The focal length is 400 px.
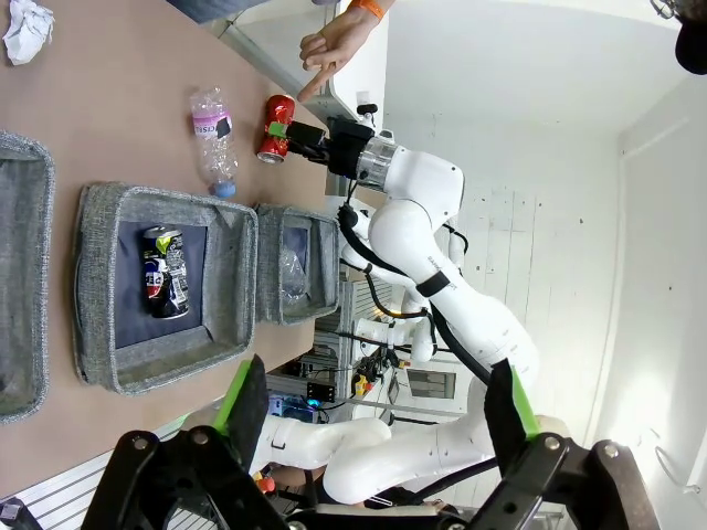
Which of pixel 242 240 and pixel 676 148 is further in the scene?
pixel 676 148

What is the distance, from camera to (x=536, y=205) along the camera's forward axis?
3.36 metres

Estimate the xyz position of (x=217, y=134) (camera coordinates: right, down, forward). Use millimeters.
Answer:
(-199, -192, 520)

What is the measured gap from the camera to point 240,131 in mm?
648

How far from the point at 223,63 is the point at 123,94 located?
0.23m

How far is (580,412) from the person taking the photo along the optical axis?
328.8cm

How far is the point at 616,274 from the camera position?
313.1 cm

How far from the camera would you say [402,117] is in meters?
3.65

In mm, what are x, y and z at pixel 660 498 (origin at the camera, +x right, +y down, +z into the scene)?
(1974, 1494, 1758)

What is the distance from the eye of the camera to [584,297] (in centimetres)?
325.3

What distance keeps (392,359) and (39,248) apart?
2362 millimetres

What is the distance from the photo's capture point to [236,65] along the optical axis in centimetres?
60.6

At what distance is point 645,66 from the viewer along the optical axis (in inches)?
74.60

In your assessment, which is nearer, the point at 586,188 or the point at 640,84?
the point at 640,84

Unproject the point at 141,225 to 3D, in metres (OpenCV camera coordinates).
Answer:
(-0.273, -0.056, 0.454)

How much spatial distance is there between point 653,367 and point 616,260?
3.831 ft

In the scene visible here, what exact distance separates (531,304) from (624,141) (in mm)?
1786

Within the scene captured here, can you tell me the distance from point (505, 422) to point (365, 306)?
78.08 inches

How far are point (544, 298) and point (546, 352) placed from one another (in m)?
0.51

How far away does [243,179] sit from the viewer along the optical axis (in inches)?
26.70

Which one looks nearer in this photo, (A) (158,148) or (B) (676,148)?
(A) (158,148)

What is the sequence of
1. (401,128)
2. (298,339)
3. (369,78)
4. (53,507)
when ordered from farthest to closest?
(401,128) > (369,78) > (298,339) > (53,507)

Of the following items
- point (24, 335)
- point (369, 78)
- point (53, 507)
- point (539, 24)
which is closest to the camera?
point (24, 335)
